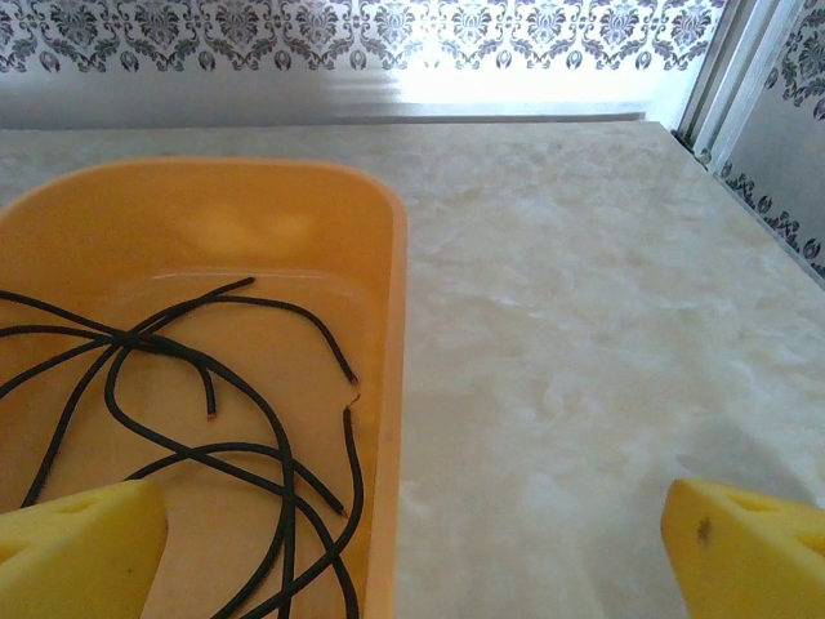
The gripper's remaining advance to be level with the orange plastic tub located at (116, 241) is 16.5 centimetres.
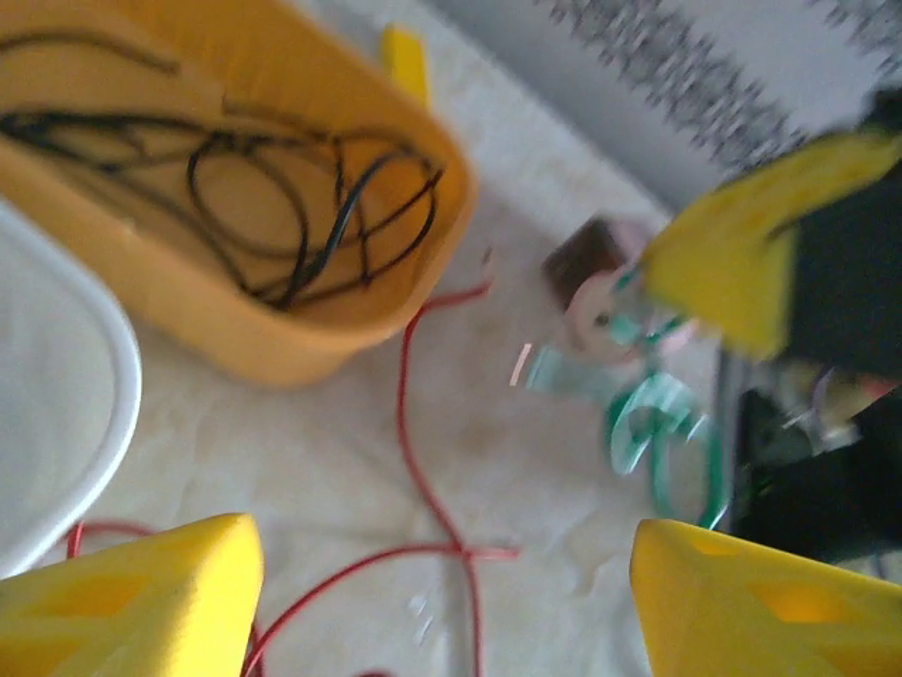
The gripper's remaining advance to be level with the orange bin located at (255, 55) is 24.8 centimetres.
